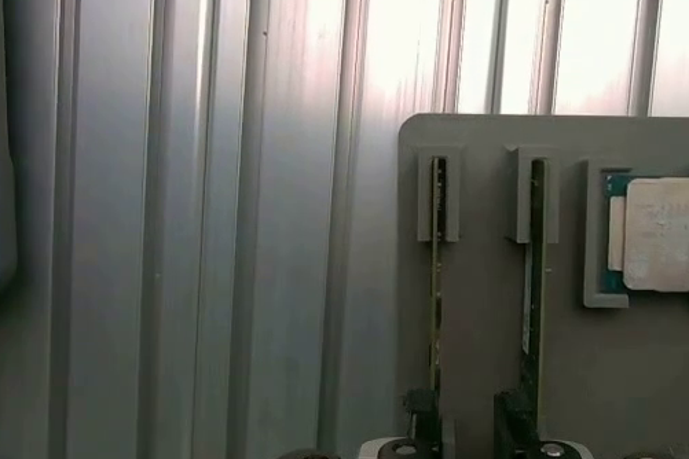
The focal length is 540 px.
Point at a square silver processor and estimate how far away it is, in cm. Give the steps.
Location: (673, 224)
Opposite edges: (671, 292), (674, 178)
Span in pixels = sqrt((674 - 671)^2 + (292 - 178)^2) = 114 px
Physical span: about 4.4 cm
Depth = focal length * physical span / span in pixels = 540 * 4.4 / 114 = 20.8 cm
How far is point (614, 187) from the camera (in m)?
0.206
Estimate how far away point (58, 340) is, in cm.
23.2
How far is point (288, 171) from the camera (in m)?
0.226
